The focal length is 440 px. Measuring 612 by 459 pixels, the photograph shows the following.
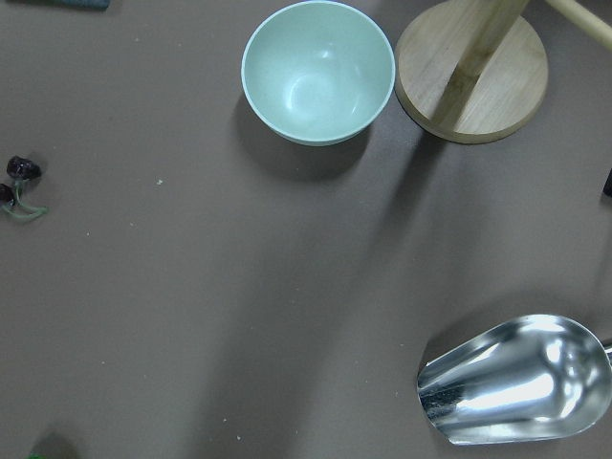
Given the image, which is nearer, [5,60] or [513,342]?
[513,342]

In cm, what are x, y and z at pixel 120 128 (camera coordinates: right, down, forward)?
(-18.7, -10.0, 44.3)

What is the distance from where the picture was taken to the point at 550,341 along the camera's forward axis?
37.1 cm

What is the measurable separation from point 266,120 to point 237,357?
0.212m

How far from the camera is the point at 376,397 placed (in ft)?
1.279

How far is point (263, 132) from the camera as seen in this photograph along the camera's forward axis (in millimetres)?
438

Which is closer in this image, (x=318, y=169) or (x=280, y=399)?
(x=280, y=399)

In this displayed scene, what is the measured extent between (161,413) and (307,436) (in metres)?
0.131

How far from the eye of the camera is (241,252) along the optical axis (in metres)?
0.417

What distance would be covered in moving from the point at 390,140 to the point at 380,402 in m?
0.244

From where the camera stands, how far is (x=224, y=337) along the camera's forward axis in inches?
15.87

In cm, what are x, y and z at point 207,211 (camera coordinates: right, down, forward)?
(-9.6, -1.6, 42.5)

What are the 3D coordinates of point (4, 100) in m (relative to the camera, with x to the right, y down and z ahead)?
(-0.311, -0.131, 0.453)

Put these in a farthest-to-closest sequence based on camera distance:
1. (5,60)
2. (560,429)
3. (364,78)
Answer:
(5,60) → (364,78) → (560,429)

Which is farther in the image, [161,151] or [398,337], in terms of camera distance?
[161,151]

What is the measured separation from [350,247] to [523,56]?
0.827 ft

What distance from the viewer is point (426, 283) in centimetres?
40.6

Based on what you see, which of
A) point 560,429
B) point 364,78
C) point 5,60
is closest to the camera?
point 560,429

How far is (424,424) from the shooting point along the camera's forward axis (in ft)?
1.262

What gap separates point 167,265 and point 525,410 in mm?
338

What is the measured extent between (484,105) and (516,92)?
3.5cm

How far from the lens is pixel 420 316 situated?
0.401 m

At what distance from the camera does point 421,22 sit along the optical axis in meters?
0.442
